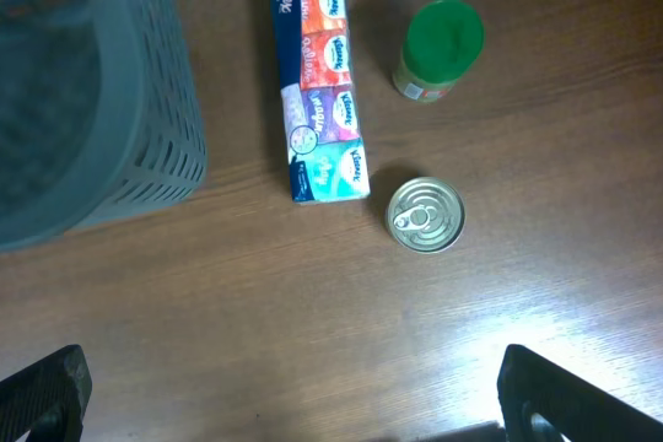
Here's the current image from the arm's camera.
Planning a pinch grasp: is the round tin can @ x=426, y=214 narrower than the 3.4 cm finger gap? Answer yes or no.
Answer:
No
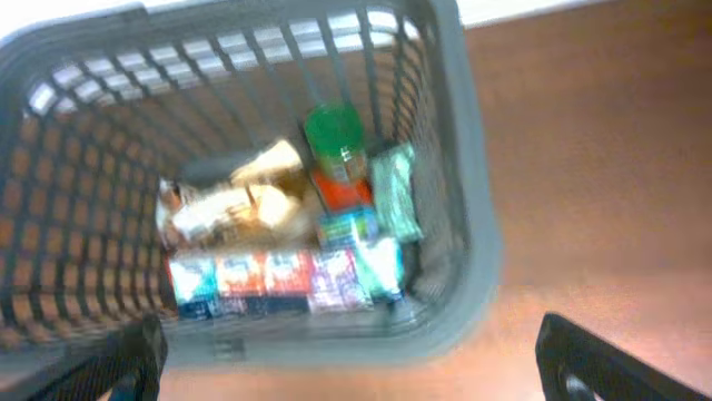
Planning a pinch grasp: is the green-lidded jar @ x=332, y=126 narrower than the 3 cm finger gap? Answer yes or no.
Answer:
No
